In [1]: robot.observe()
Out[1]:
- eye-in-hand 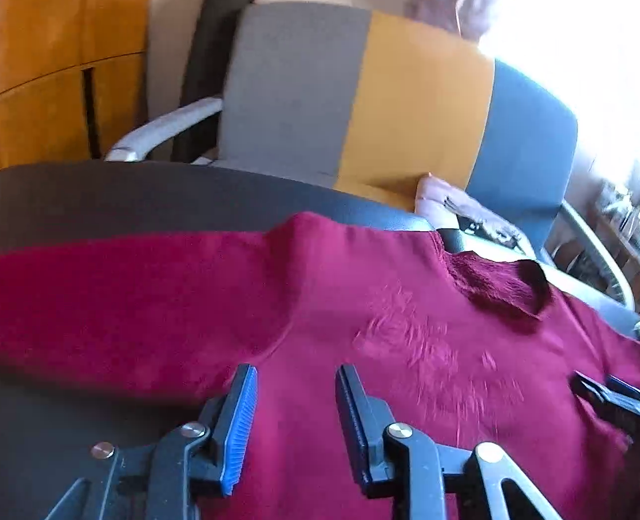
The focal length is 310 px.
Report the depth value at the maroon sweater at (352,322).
About 19.8 centimeters
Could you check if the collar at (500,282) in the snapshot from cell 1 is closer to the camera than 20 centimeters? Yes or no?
No
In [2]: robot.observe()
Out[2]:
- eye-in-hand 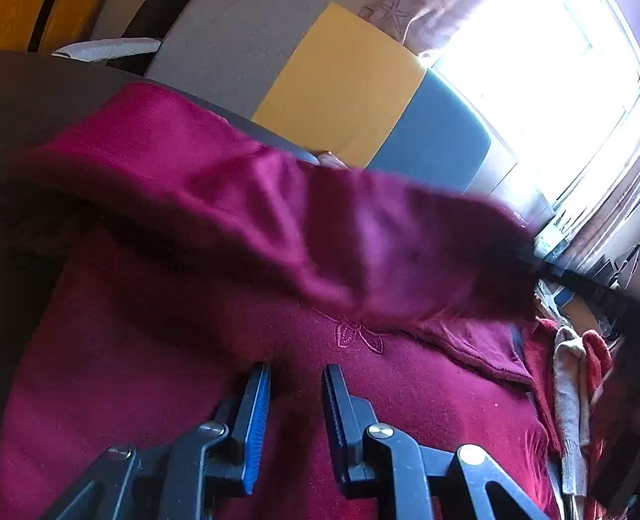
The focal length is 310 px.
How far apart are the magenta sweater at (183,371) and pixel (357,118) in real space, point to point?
About 91.1 centimeters
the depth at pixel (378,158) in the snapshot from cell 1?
About 82.1 centimeters
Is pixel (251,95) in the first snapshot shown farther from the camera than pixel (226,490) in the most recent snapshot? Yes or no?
Yes
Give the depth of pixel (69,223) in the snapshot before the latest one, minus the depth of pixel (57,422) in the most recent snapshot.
19.4 centimeters
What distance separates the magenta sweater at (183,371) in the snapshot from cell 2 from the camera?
About 10.4 centimeters
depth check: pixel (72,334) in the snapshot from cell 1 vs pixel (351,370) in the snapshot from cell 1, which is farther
Pixel (72,334) in the snapshot from cell 1
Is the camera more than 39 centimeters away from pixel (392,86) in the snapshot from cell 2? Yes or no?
Yes
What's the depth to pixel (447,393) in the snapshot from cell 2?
About 17.4 centimeters
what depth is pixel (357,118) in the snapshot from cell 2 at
About 86.0 centimeters
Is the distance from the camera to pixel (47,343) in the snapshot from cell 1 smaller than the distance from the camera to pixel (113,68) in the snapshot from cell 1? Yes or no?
Yes
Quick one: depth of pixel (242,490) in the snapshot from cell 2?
About 5.7 centimeters
